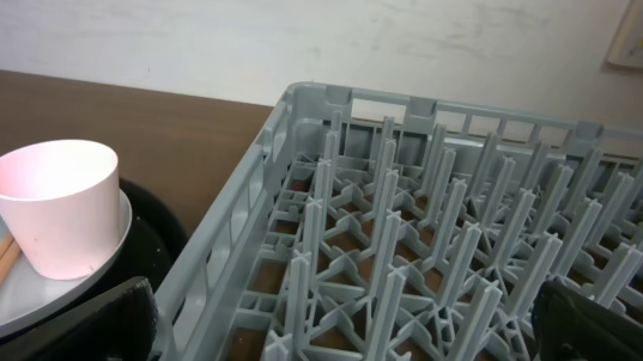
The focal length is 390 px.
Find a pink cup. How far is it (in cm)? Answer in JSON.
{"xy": [50, 183], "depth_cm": 28.7}
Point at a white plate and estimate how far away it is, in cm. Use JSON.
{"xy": [32, 295], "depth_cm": 27.3}
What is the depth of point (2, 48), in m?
0.62
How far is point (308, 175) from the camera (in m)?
0.44
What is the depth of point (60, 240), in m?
0.26
